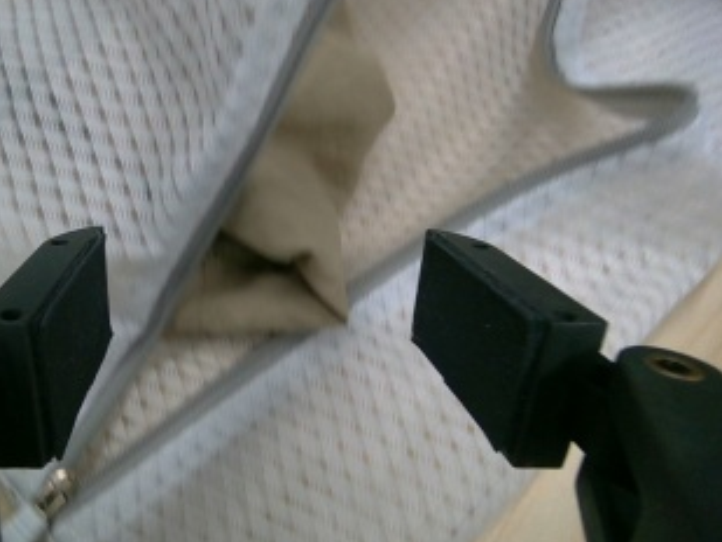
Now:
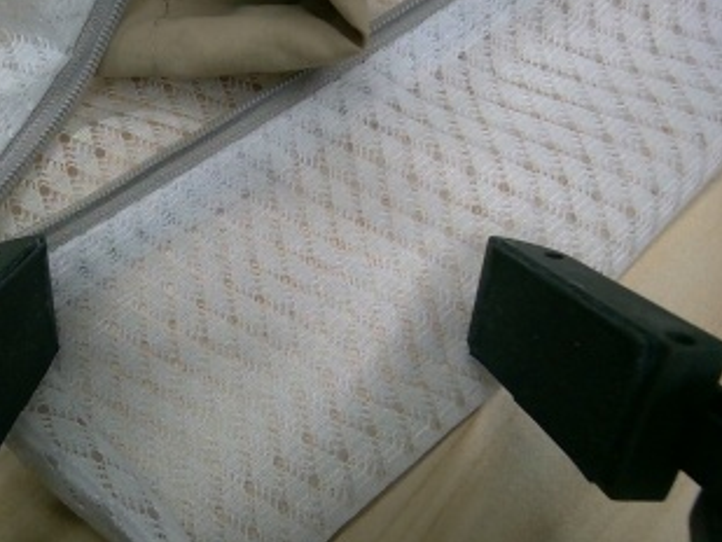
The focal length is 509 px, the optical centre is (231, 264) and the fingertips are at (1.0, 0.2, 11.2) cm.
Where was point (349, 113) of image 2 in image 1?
[340, 349]
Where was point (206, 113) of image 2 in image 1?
[235, 352]
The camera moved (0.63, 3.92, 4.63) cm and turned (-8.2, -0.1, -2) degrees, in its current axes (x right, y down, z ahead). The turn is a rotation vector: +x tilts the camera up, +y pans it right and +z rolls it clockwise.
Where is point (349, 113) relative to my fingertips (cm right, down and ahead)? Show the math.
Match in image 1: (340, 349)
Lens distortion: small
With the camera's turn undone = (340, 349) rotated by (8.2, 0.1, 2) degrees = (338, 279)
Disparity in y = 279 - 113 = 166 px
Pixels from centre = 279 - 264 = 15 px
Depth = (focal length * move down - pixels from centre * move ahead) / disparity = (509 * 3.92 - 15 * 4.63) / 166 = (1995.28 - 69.45) / 166 = 1925.83 / 166 = 11.6 cm
Right of the camera = (x - centre x) * depth / focal length = (349 - 231) * 11.6 / 509 = 2.7 cm
Down from the camera = (y - centre y) * depth / focal length = (113 - 264) * 11.6 / 509 = -3.4 cm
From the fingertips = (right, down, depth) - fingertips = (2.7, -3.4, 11.6) - (1.0, 0.2, 11.2) = (1.7, -3.6, 0.4) cm
Between the fingers? no
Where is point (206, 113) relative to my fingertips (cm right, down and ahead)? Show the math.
Match in image 1: (235, 352)
Lens distortion: small
With the camera's turn undone = (235, 352) rotated by (8.2, 0.1, 2) degrees = (234, 278)
Disparity in y = 278 - 113 = 165 px
Pixels from centre = 278 - 264 = 14 px
Depth = (focal length * move down - pixels from centre * move ahead) / disparity = (509 * 3.92 - 14 * 4.63) / 165 = (1995.28 - 64.82) / 165 = 1930.46 / 165 = 11.7 cm
Right of the camera = (x - centre x) * depth / focal length = (206 - 231) * 11.7 / 509 = -0.6 cm
Down from the camera = (y - centre y) * depth / focal length = (113 - 264) * 11.7 / 509 = -3.5 cm
From the fingertips = (right, down, depth) - fingertips = (-0.6, -3.5, 11.7) - (1.0, 0.2, 11.2) = (-1.6, -3.7, 0.5) cm
Between the fingers? no
